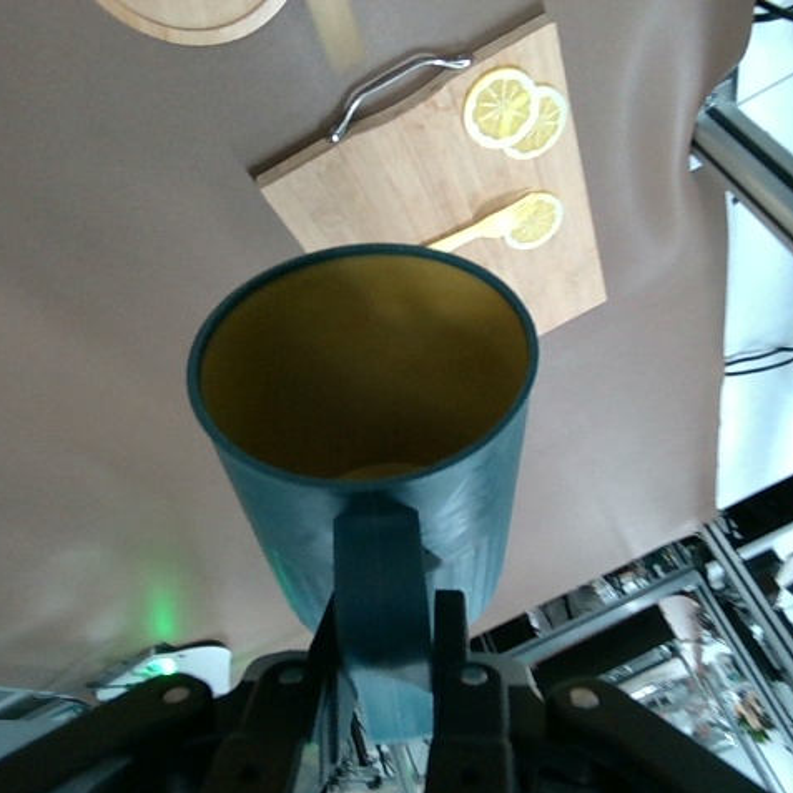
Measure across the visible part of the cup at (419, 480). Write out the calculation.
Real size ≈ 10.9 cm
Endpoints: (308, 255), (483, 609)
Apparent size = √((483 − 308)² + (609 − 255)²) = 395 px
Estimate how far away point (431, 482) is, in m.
0.129
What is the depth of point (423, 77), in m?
0.452
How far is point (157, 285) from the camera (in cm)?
51.3
